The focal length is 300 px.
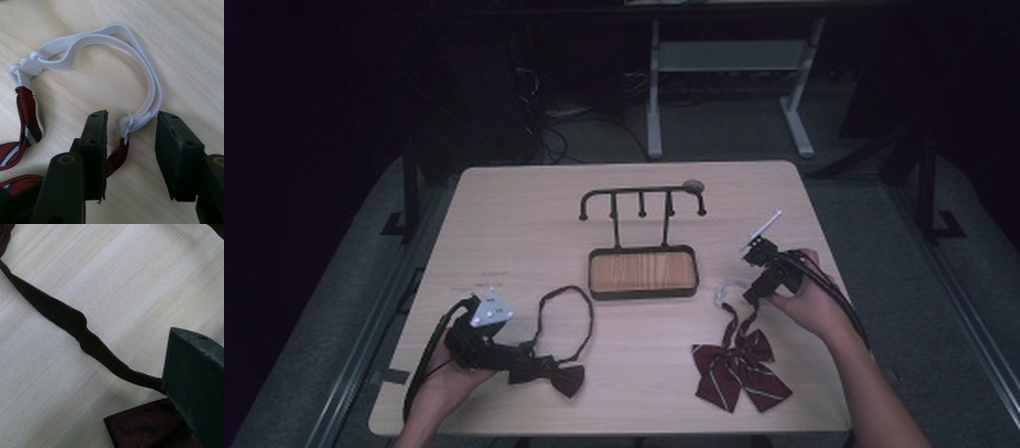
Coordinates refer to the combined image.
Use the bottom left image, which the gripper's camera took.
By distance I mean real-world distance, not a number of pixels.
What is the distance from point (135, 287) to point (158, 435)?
2.94 inches

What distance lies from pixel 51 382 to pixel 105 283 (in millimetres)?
61

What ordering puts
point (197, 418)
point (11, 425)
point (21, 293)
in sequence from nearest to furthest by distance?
point (197, 418)
point (11, 425)
point (21, 293)

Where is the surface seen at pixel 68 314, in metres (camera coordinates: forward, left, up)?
(0.151, 0.022, 0.011)

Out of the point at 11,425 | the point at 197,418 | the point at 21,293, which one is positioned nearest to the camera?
the point at 197,418

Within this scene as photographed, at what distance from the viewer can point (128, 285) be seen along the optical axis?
0.165m

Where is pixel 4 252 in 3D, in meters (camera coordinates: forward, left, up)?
(0.166, 0.062, 0.049)

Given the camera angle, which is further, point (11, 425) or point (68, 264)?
point (68, 264)

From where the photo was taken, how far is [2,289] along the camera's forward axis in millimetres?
157

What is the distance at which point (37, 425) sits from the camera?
135mm

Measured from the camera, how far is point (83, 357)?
0.487 feet

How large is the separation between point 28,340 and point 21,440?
0.160 ft

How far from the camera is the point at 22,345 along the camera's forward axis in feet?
0.484

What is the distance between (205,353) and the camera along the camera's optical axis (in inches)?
3.43

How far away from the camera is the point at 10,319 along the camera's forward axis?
0.152 m

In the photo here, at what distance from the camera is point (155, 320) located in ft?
0.522

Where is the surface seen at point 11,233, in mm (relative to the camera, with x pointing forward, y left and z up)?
(171, 60, 62)

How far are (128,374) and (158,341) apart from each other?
2.5 cm

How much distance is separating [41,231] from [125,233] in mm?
49

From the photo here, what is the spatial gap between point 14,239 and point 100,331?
0.253 ft

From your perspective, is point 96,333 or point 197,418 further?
point 96,333

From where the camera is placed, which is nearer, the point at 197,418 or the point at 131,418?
the point at 197,418

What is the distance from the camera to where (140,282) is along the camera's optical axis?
16.6 centimetres
